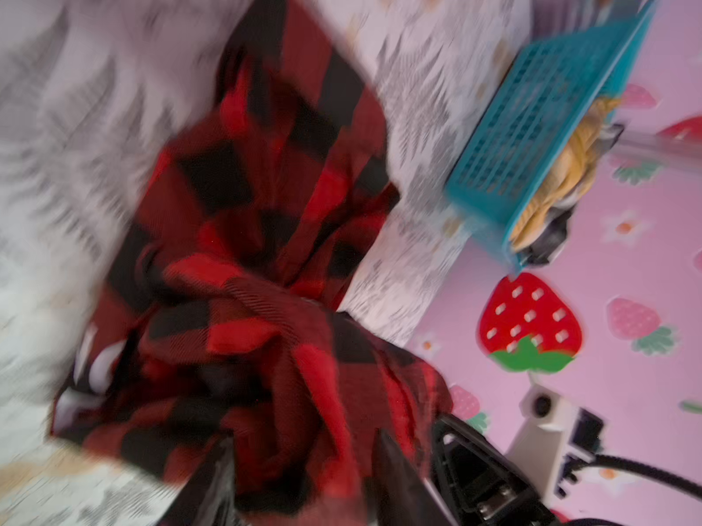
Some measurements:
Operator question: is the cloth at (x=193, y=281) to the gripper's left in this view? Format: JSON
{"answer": true}

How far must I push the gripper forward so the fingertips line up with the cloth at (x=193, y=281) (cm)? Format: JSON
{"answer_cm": 6.7}

